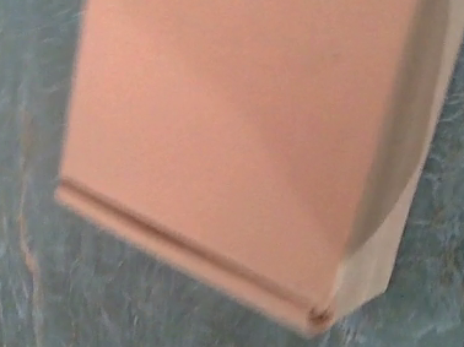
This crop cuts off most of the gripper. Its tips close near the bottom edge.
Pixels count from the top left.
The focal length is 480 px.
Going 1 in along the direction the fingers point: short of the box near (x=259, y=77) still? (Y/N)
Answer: Y.
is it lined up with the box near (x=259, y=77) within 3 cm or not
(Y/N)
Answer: N.
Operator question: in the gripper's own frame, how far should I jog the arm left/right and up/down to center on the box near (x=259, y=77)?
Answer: 0.3 in to the right; 1.6 in up.
